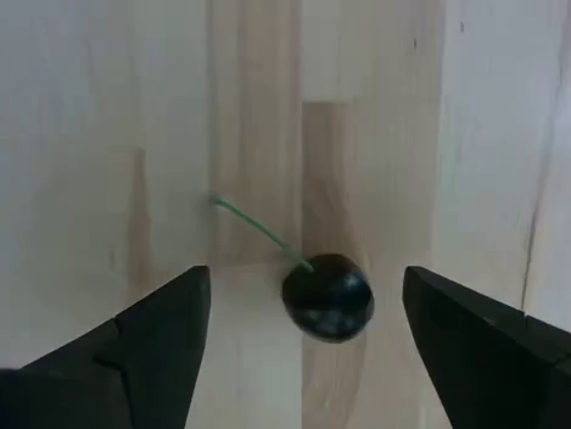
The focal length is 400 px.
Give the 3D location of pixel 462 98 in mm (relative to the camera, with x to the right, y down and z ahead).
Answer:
(57, -38, 129)

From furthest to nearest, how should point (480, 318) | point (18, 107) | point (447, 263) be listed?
point (447, 263)
point (18, 107)
point (480, 318)

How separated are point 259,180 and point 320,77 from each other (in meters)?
0.036

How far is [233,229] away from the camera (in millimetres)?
122

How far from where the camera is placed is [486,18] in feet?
0.411

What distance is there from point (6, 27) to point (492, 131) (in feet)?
0.476

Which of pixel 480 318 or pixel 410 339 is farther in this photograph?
pixel 410 339

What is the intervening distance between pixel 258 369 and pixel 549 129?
5.06 inches

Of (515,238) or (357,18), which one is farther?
(515,238)

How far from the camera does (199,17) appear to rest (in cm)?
10.9

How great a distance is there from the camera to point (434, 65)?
123mm

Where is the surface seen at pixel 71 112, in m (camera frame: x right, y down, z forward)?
(-0.058, -0.027, 0.105)

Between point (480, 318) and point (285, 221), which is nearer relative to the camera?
point (480, 318)

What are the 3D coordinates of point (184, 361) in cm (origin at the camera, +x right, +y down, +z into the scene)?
(-2.1, 3.0, 8.2)

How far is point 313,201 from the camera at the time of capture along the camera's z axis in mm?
124

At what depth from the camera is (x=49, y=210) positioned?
10.9 centimetres

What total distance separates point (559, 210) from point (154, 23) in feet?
0.488

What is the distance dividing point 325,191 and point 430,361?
0.056 m

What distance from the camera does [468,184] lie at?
0.442 feet

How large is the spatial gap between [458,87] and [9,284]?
0.487 ft

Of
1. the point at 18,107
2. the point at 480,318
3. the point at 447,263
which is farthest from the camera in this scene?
the point at 447,263

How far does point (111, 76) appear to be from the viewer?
107 millimetres

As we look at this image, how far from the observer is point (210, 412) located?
133 millimetres
